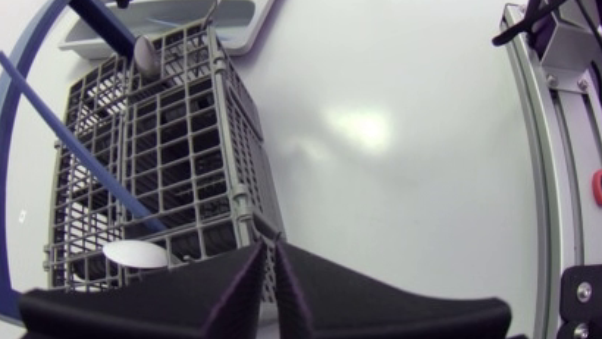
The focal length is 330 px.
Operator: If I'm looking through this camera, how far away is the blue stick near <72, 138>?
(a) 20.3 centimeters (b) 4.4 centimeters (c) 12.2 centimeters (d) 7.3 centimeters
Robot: c
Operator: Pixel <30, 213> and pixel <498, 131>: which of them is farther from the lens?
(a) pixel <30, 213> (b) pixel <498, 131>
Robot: a
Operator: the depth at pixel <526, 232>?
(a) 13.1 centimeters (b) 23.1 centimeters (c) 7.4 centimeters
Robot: b
